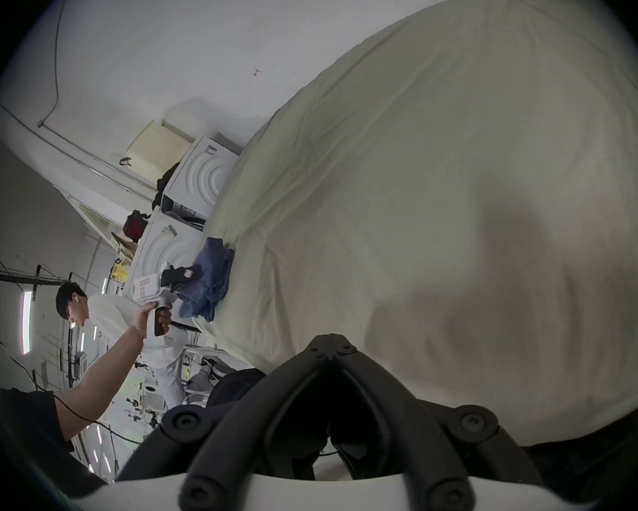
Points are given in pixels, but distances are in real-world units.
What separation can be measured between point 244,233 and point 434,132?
395 mm

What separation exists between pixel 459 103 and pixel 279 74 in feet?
3.828

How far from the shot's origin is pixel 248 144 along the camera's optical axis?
46.72 inches

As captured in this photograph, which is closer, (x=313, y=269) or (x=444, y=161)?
(x=444, y=161)

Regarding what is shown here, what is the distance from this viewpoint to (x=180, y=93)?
3.128ft

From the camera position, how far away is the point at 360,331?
0.517ft

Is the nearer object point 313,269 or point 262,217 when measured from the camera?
point 313,269

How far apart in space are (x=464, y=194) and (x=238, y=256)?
407 mm

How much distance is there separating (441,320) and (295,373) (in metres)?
0.096

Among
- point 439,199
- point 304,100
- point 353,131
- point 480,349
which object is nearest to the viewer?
point 480,349

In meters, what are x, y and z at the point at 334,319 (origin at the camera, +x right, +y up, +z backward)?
(0.014, -0.058, -0.183)

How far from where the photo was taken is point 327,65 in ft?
2.515

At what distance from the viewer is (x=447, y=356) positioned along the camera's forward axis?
0.339 ft

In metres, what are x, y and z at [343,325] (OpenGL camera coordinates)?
(0.021, -0.061, -0.172)

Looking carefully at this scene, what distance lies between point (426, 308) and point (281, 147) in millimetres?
512

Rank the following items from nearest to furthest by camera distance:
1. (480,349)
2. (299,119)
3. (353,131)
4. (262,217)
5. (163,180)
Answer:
(480,349), (353,131), (262,217), (299,119), (163,180)

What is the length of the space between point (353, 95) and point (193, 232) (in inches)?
45.36

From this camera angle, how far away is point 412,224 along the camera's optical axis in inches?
6.00

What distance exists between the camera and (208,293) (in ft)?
1.347

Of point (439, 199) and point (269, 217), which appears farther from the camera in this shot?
point (269, 217)

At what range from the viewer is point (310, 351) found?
0.092 metres

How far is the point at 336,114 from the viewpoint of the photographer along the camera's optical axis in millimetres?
321

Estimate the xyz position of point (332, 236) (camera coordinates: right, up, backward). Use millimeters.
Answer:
(15, 20, -220)
